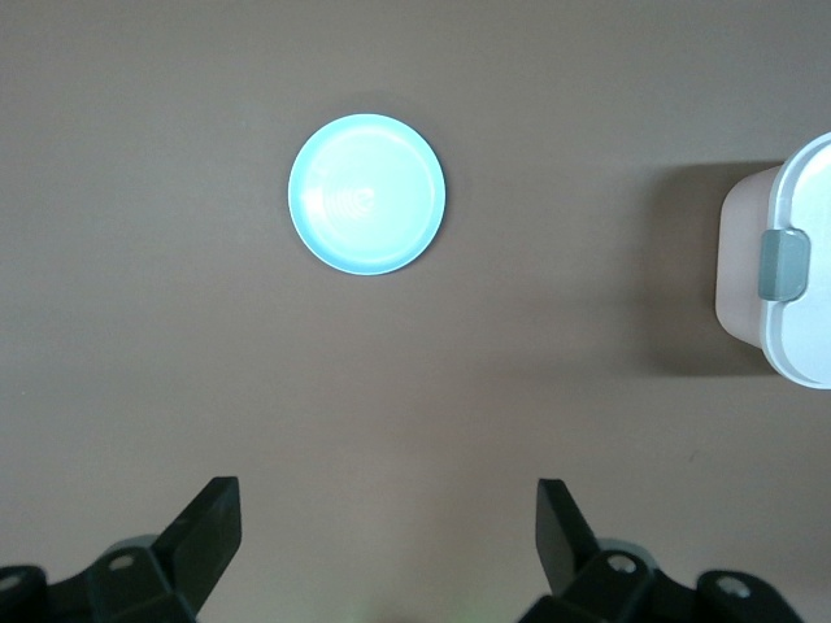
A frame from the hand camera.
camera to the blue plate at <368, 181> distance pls About 60.2 cm
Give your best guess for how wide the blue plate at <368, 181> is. About 18.5 cm
